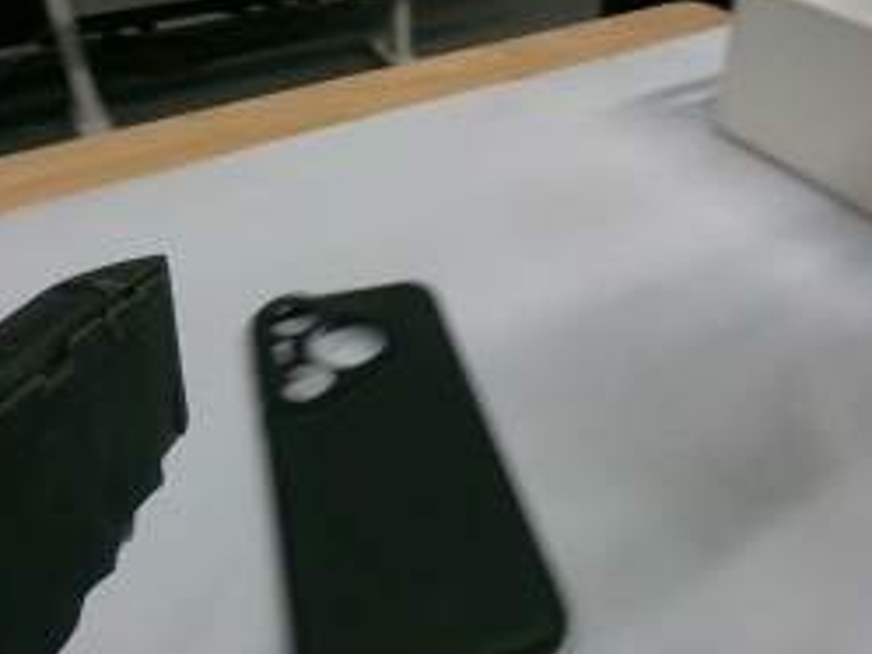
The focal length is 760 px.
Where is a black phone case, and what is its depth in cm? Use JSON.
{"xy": [425, 603], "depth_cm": 21.6}
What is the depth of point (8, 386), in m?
0.059
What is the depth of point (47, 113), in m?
1.734
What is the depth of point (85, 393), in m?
0.066
